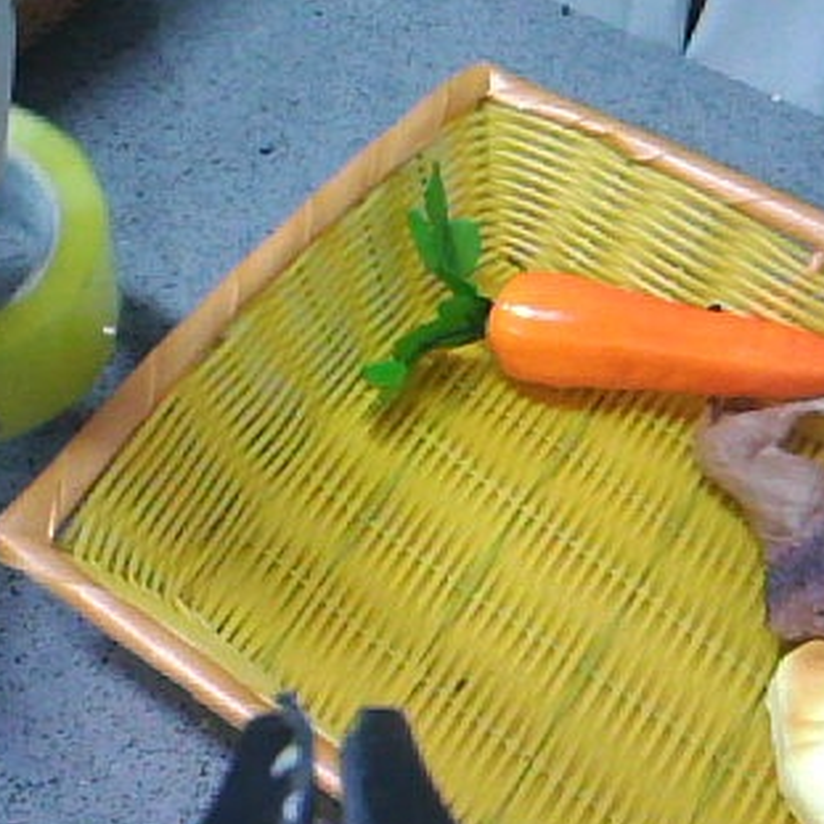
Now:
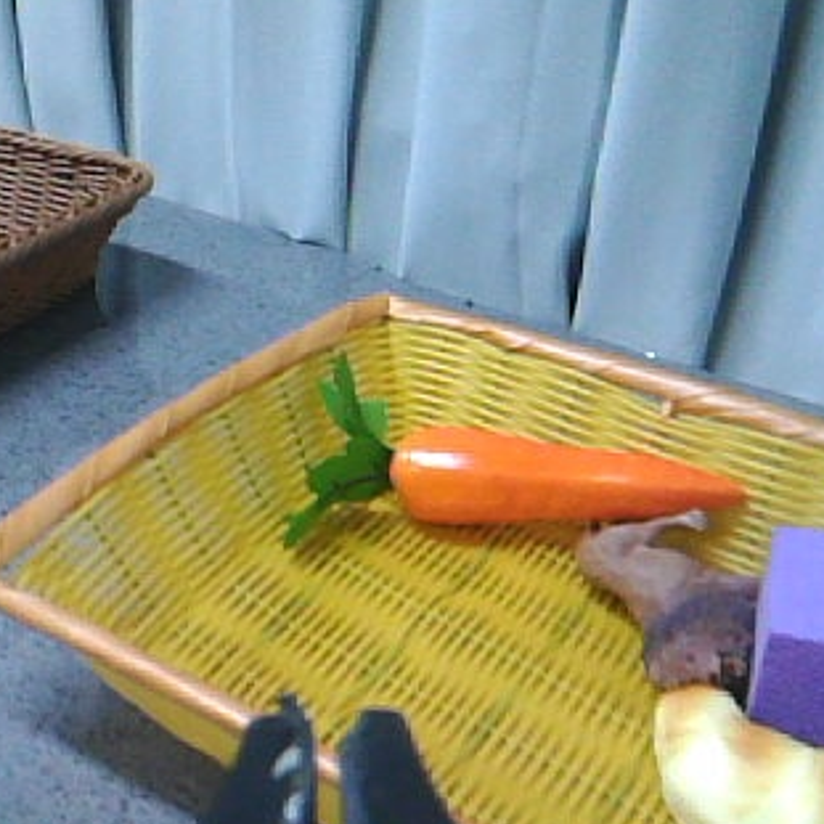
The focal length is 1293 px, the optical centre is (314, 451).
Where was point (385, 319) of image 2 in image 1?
[484, 102]
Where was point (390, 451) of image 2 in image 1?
[488, 303]
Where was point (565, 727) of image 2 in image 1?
[672, 670]
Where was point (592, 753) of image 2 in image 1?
[700, 706]
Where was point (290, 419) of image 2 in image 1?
[371, 254]
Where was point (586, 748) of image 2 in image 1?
[695, 699]
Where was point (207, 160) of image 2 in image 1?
out of view
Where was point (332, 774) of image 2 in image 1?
on the gripper
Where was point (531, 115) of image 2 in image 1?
out of view
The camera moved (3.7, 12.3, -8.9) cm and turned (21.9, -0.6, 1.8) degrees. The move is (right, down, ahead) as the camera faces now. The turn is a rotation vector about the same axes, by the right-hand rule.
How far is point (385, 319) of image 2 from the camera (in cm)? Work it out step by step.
Same point in image 1: (484, 102)
Lens distortion: small
Without the rotation = (484, 102) rotated by (-21.9, 0.6, -1.8) degrees = (490, 600)
Shift in y = 600 - 319 = 281 px
Pixels from centre = 600 - 451 = 149 px
Depth = (focal length * move down - pixels from centre * move ahead) / shift = (1293 * 12.3 - 149 * (-8.9)) / 281 = (15903.9 - (-1326.1)) / 281 = 17230 / 281 = 61.3 cm
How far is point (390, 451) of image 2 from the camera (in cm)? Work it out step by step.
Same point in image 1: (488, 303)
Lens distortion: small
Without the rotation = (488, 303) rotated by (-21.9, 0.6, -1.8) degrees = (510, 801)
Shift in y = 801 - 451 = 350 px
Pixels from centre = 801 - 451 = 350 px
Depth = (focal length * move down - pixels from centre * move ahead) / shift = (1293 * 12.3 - 350 * (-8.9)) / 350 = (15903.9 - (-3115)) / 350 = 19018.9 / 350 = 54.3 cm
